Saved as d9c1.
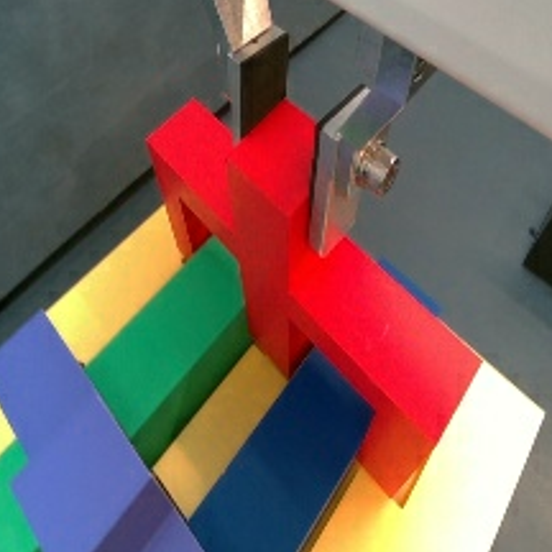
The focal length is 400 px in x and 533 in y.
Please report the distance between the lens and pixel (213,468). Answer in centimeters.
19.0 cm

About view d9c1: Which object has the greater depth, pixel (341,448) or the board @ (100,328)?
the board @ (100,328)

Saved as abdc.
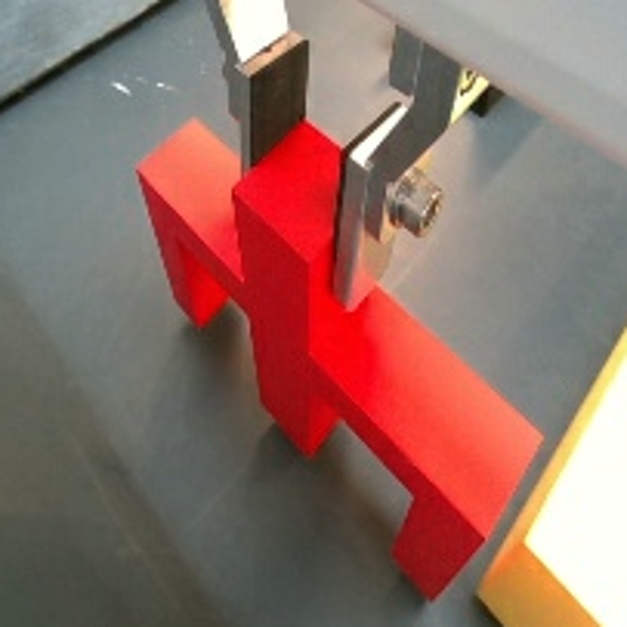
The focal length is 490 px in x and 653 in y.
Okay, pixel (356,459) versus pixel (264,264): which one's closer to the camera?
pixel (264,264)

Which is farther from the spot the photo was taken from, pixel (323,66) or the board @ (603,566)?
pixel (323,66)

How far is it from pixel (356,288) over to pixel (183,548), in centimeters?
11.6 cm

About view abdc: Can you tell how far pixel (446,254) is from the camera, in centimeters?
27.4 cm

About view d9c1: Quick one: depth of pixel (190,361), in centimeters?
18.5 cm

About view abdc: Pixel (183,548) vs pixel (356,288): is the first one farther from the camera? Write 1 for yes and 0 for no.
1

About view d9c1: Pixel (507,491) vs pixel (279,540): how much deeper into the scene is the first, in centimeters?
3.5 cm

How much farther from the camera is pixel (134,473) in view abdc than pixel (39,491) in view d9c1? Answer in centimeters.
9.5 cm

